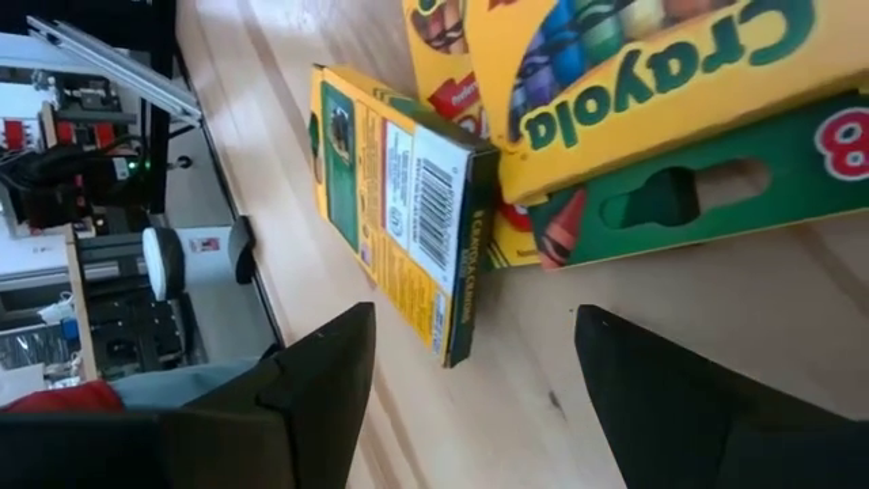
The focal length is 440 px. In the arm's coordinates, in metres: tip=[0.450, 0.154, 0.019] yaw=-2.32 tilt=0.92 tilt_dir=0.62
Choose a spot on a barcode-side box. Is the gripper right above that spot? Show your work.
Barcode-side box: pixel (408, 204)
Spot straight below the gripper: (546, 299)
Offset right in the image ≈ -0.038 m
Offset up in the image ≈ 0.025 m
Image right, in the arm's axes = (cos(yaw), sin(yaw)) = (cos(-2.32), sin(-2.32)) = (-0.681, -0.732)
Image up, in the arm's axes = (-sin(yaw), cos(yaw)) = (0.732, -0.681)
Move = offset right × image right + offset up × image up = -0.038 × (-0.681, -0.732) + 0.025 × (0.732, -0.681) = (0.044, 0.011) m
Target = tip + move = (0.450, 0.154) + (0.044, 0.011) = (0.494, 0.165) m
Length of the move = √(0.044² + 0.011²) = 0.045 m
Lined up (within 0.02 m)? 0.045 ≥ 0.02, so no
